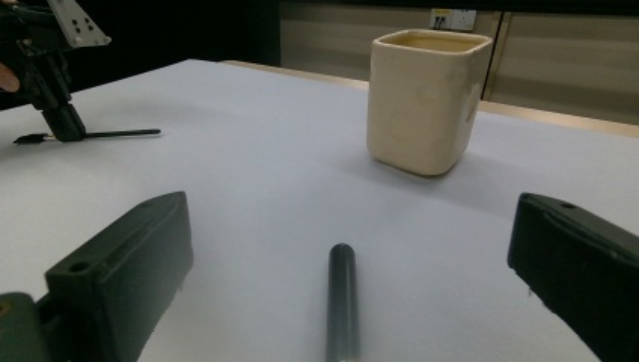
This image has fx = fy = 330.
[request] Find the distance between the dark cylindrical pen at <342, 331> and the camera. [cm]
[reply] Roughly 16.0 cm
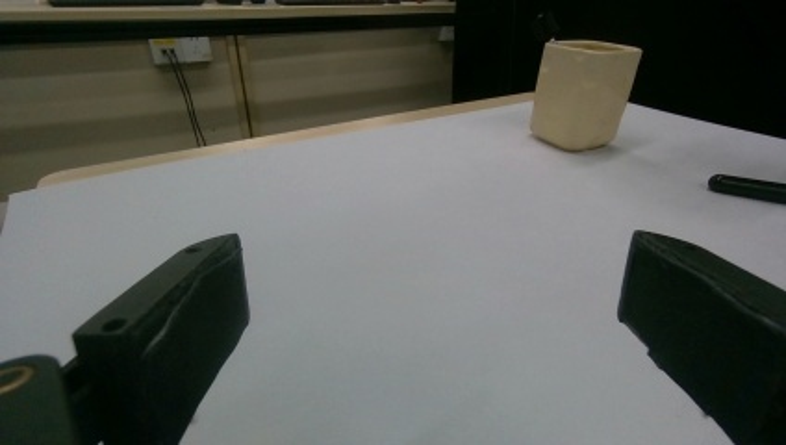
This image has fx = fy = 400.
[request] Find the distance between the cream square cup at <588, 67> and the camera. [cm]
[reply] Roughly 41.0 cm
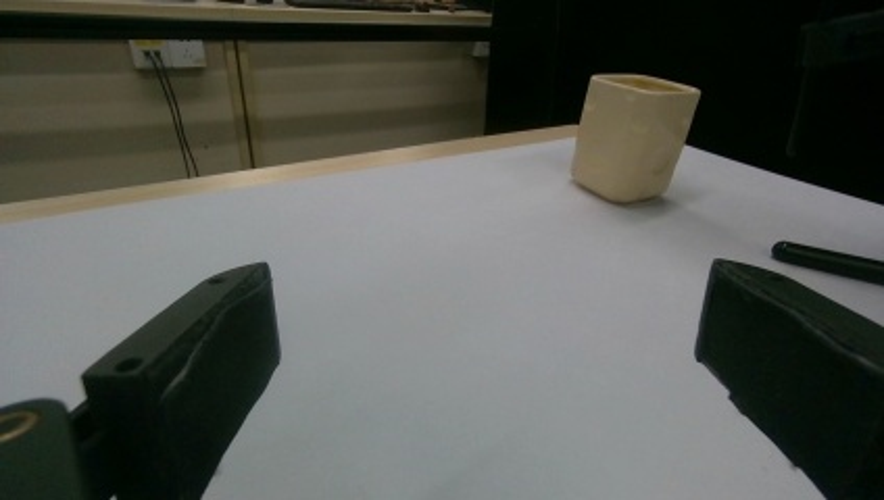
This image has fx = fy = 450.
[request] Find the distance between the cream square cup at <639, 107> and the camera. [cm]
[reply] Roughly 39.4 cm
